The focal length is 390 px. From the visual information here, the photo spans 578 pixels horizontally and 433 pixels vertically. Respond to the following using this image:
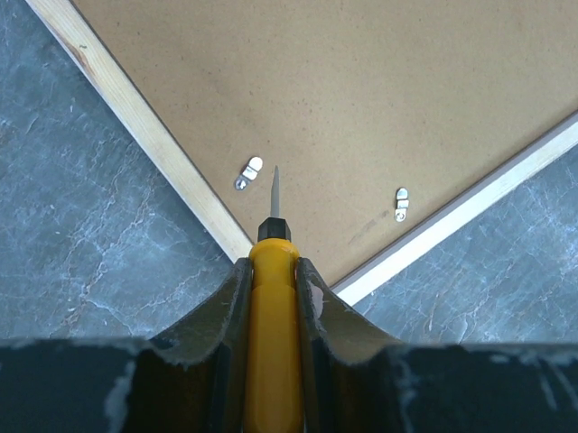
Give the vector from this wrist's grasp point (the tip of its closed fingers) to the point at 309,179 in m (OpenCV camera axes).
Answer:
(0.018, -0.042, 0.094)

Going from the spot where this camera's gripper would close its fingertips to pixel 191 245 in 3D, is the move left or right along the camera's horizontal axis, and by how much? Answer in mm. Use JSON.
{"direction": "left", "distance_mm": 57}

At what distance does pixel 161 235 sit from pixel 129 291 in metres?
0.043

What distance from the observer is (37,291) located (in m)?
0.232

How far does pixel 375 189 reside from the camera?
0.841 ft

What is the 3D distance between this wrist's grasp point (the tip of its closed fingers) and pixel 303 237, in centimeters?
10.6

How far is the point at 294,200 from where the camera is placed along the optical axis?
9.62 inches

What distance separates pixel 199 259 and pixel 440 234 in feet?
0.545

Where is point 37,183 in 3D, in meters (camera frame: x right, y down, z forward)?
(-0.142, -0.019, 0.215)

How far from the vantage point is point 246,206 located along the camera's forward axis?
238 mm

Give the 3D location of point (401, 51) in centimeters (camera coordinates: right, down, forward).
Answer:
(6.7, -9.9, 23.4)

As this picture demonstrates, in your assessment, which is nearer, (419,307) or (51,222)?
(51,222)

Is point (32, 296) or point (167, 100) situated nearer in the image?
point (167, 100)

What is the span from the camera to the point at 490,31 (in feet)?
0.803

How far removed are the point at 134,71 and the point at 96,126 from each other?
1.55 inches

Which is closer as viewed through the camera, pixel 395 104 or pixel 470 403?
pixel 470 403

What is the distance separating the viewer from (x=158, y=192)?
0.765 ft

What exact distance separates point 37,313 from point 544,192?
1.207ft

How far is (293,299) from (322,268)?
15.2 cm

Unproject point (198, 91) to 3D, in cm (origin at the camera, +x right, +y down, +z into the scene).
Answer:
(-5.0, -6.8, 21.2)

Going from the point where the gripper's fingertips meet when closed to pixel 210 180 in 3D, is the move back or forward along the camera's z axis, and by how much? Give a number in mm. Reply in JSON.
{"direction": "forward", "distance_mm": 79}

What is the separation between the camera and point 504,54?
0.251 m

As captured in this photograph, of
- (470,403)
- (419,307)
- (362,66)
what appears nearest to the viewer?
(470,403)

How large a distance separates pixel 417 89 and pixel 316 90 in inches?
2.59

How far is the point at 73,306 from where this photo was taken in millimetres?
240

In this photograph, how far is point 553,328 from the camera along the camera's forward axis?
1.156ft

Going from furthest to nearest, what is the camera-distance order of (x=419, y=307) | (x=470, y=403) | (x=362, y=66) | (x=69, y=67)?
(x=419, y=307) → (x=362, y=66) → (x=69, y=67) → (x=470, y=403)
